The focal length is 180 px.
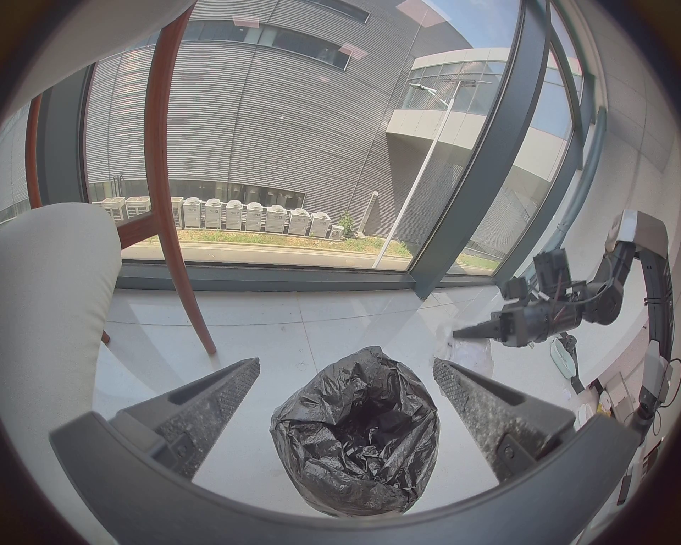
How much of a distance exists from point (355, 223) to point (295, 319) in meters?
0.422

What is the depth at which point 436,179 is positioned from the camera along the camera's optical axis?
2.240ft

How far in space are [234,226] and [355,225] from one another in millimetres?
440

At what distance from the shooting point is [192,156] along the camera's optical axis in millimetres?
362

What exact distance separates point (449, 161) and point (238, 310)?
0.995 metres

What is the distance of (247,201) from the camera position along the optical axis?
509 millimetres

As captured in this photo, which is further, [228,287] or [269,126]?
[228,287]

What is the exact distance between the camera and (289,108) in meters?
0.378

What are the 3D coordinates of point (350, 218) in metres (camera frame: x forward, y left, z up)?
(0.678, -0.040, 0.205)

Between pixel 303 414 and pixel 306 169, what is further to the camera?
pixel 306 169

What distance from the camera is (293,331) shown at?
560 mm

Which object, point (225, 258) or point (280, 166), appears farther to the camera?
point (225, 258)

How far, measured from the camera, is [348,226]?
0.697m

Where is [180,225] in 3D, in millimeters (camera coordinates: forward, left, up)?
(459, 506, 150)

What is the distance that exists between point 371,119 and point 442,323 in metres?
0.922

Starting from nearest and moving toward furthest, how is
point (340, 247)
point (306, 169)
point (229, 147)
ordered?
point (229, 147) → point (306, 169) → point (340, 247)

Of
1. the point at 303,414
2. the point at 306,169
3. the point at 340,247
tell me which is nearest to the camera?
the point at 303,414

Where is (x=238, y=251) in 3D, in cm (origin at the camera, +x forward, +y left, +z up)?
(59.3, 35.7, 7.5)

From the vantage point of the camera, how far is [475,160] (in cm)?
63.3

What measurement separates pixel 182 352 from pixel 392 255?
2.955 ft

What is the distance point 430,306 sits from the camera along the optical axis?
3.020ft

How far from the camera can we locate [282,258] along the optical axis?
680 mm

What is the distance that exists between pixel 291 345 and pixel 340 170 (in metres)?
0.567
